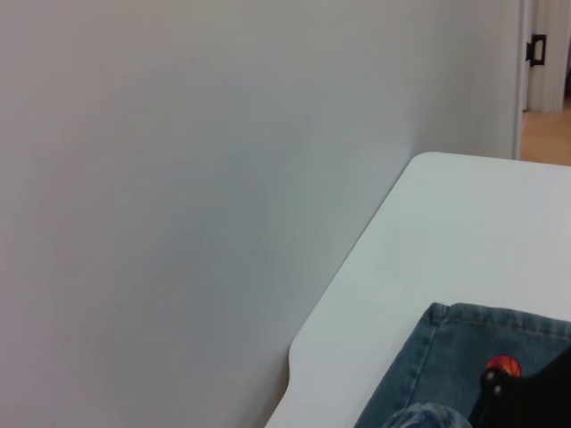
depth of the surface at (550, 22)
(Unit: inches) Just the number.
92.0
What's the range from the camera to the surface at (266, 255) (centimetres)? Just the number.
51.2
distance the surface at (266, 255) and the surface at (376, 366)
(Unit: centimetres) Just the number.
15.5
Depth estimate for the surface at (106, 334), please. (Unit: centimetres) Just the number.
36.5
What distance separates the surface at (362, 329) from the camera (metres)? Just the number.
0.572
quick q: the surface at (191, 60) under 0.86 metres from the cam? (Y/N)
Y
